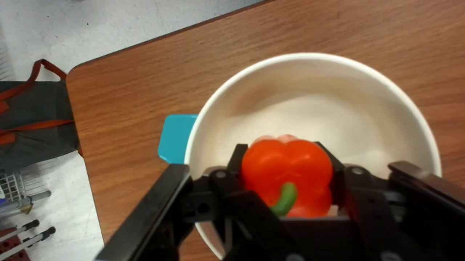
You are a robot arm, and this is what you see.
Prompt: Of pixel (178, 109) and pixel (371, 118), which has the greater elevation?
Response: pixel (371, 118)

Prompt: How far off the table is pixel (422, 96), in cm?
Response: 0.0

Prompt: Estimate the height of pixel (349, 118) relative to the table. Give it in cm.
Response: 1.5

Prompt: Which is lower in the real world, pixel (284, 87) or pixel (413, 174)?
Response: pixel (284, 87)

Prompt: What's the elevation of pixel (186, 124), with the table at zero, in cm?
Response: 5.3

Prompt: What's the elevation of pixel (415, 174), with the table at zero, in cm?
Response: 7.2

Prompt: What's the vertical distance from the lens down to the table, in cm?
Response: 20.1

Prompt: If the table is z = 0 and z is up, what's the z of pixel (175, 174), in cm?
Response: 8.8

